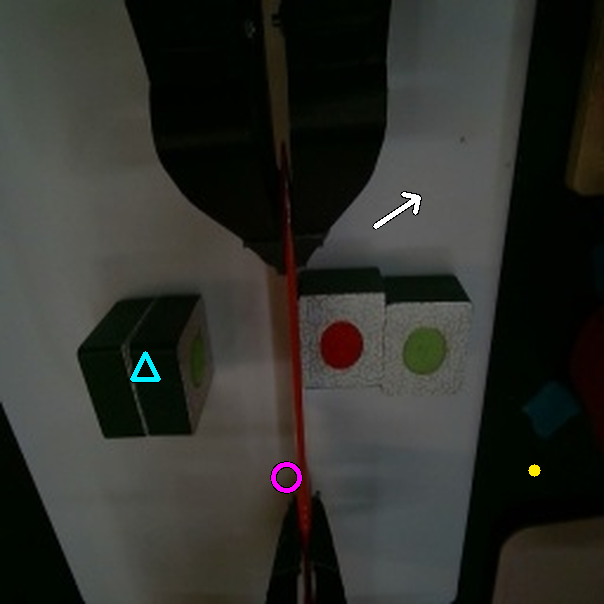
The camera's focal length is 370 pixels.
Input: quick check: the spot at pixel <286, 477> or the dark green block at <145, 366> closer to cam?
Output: The dark green block at <145, 366>
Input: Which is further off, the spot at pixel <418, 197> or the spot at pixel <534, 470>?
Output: The spot at pixel <534, 470>
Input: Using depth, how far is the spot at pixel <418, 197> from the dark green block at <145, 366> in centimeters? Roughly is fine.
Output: 14 cm
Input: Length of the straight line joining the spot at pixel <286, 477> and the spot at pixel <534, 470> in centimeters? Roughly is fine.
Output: 15 cm
